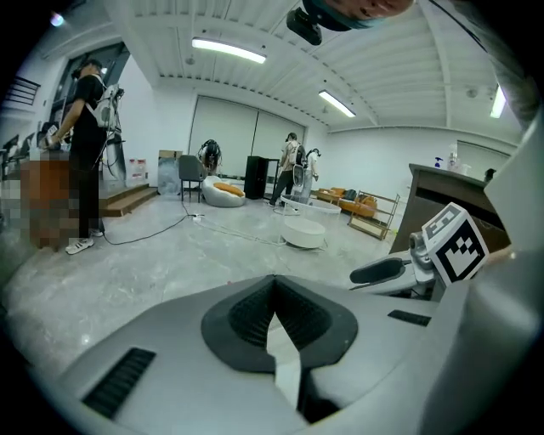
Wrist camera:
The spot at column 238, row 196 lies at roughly two hundred thirty-three centimetres from the camera.
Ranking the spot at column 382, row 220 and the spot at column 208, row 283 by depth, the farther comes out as the spot at column 382, row 220.
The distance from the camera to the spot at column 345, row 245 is one hundred forty-three centimetres.
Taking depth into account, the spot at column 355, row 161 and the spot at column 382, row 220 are one hundred ninety-eight centimetres apart.
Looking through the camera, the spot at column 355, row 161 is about three hundred fifty-one centimetres away.
